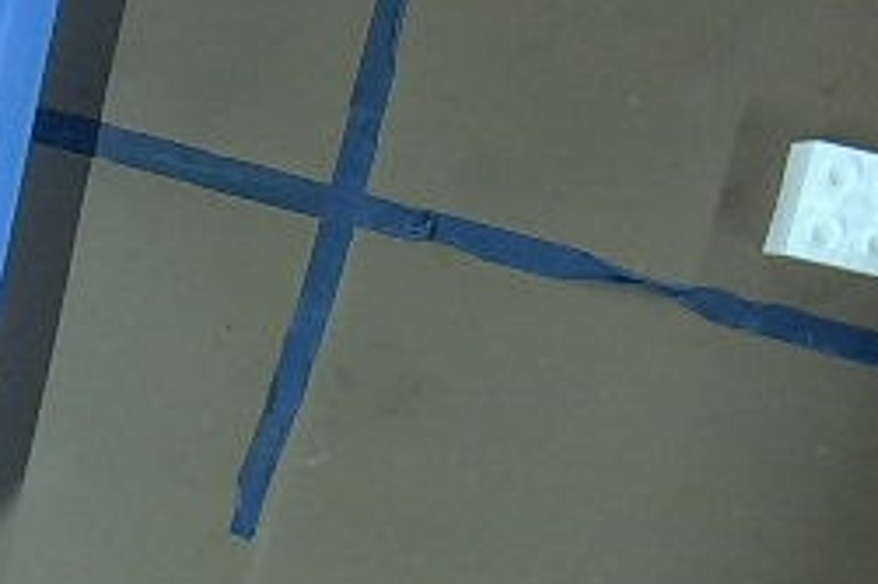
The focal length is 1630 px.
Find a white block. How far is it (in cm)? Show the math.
Position in the image: (844, 201)
Edges: (831, 264), (859, 152)
Apparent span = √((859 - 831)² + (264 - 152)²) = 115 px
Actual span ≈ 3.0 cm
Depth = focal length × actual span / apparent span = 1630 × 3.0 / 115 = 42.5 cm
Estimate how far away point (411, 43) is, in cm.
45.6
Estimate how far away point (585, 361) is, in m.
0.472
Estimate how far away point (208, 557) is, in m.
0.485
